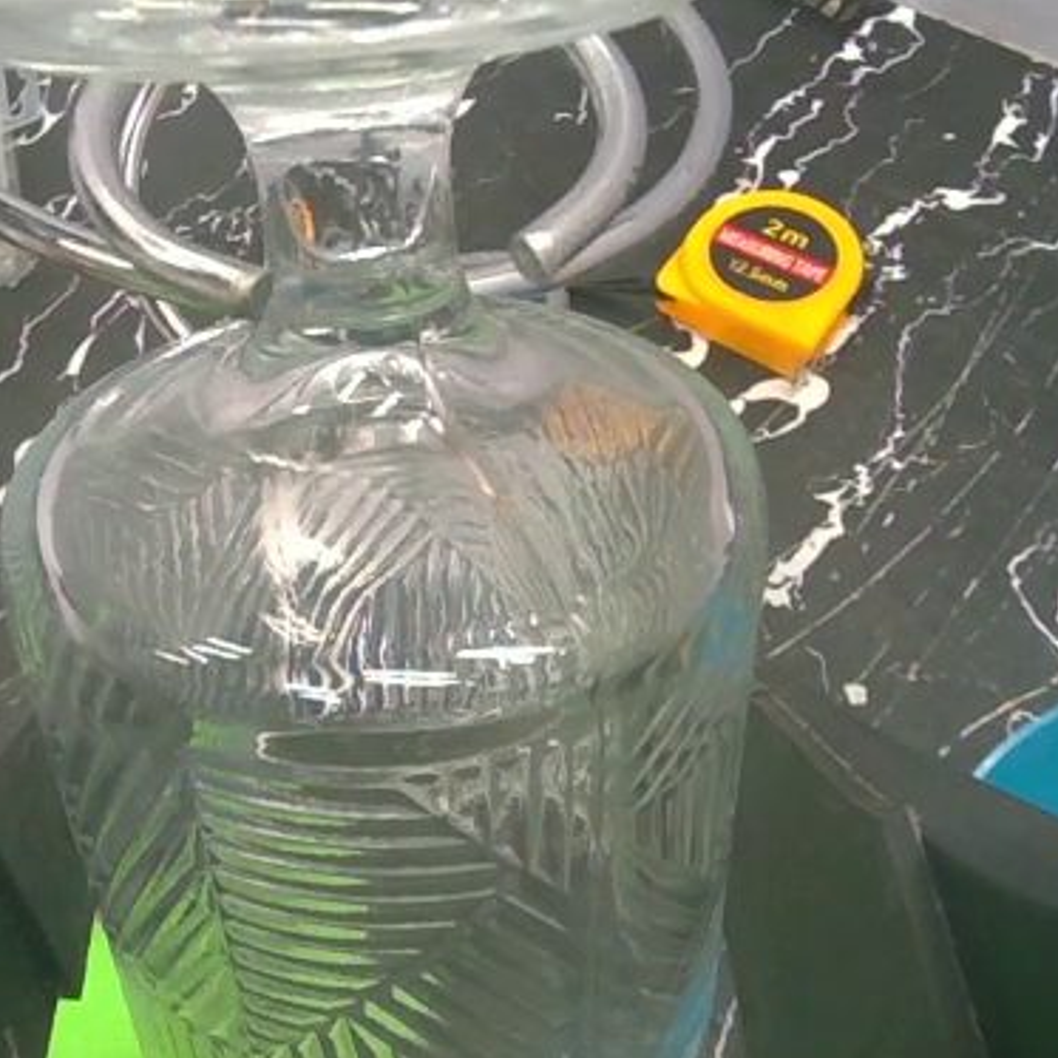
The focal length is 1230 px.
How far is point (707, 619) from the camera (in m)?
0.110
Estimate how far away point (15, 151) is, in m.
0.476
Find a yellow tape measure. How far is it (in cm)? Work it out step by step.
Pixel: (761, 273)
Edges: (689, 233), (849, 313)
Span in pixels = √((849 − 689)² + (313 − 233)²) = 179 px
True span ≈ 5.7 cm
Distance from the camera = focal length × true span ÷ span in pixels = 1230 × 5.7 ÷ 179 = 39.2 cm
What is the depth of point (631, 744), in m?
0.108
